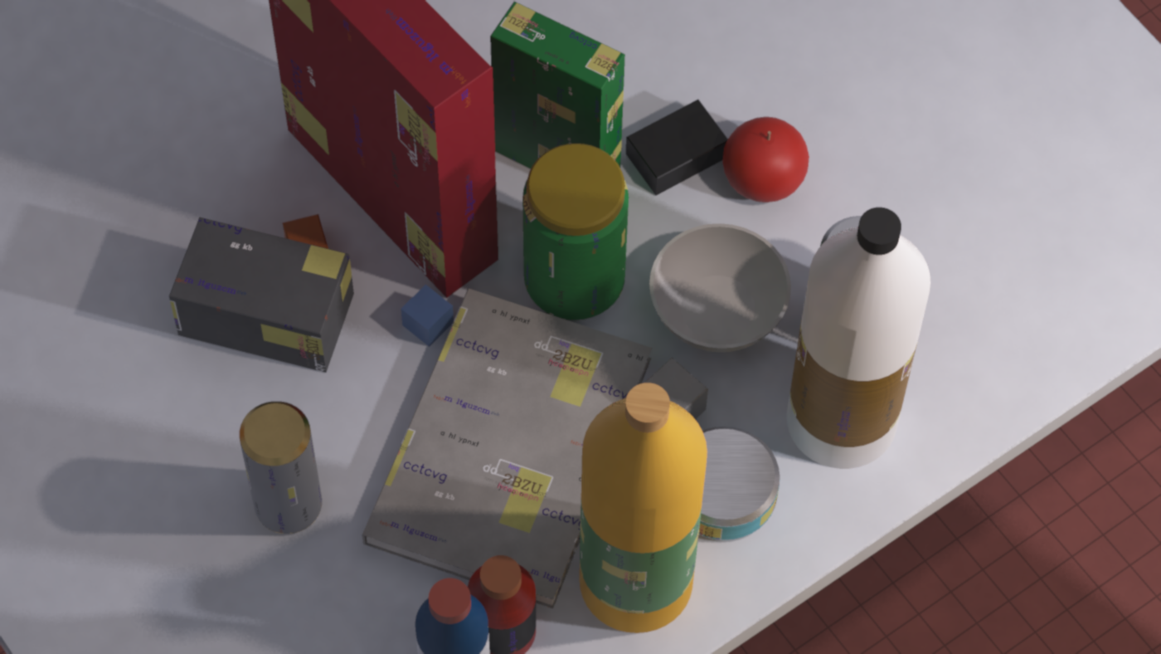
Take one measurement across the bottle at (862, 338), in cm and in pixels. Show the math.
Actual span ≈ 8.6 cm
Endpoints: (800, 328), (916, 347)
Span in the image = √((916 − 800)² + (347 − 328)²) = 118 px
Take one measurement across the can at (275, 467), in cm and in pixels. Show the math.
Actual span ≈ 5.1 cm
Endpoints: (247, 473), (315, 461)
Span in the image = √((315 − 247)² + (473 − 461)²) = 69 px
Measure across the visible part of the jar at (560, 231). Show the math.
Actual span ≈ 8.0 cm
Endpoints: (523, 231), (626, 231)
Span in the image = 626 − 523 = 103 px
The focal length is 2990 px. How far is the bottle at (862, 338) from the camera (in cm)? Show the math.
Distance from the camera = focal length × actual span / span in the image = 2990 × 8.6 / 118 = 217.9 cm
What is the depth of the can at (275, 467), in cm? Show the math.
Distance from the camera = focal length × actual span / span in the image = 2990 × 5.1 / 69 = 221.0 cm
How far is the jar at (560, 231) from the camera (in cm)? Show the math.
Distance from the camera = focal length × actual span / span in the image = 2990 × 8.0 / 103 = 232.2 cm
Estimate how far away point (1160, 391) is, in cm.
323.3
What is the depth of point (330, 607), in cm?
229.2
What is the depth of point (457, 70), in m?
2.17
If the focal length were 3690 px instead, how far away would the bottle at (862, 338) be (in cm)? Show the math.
Distance from the camera = focal length × actual span / span in the image = 3690 × 8.6 / 118 = 268.9 cm
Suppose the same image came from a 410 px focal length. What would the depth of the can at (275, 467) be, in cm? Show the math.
Distance from the camera = focal length × actual span / span in the image = 410 × 5.1 / 69 = 30.3 cm
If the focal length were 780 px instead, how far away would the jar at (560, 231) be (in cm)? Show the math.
Distance from the camera = focal length × actual span / span in the image = 780 × 8.0 / 103 = 60.6 cm
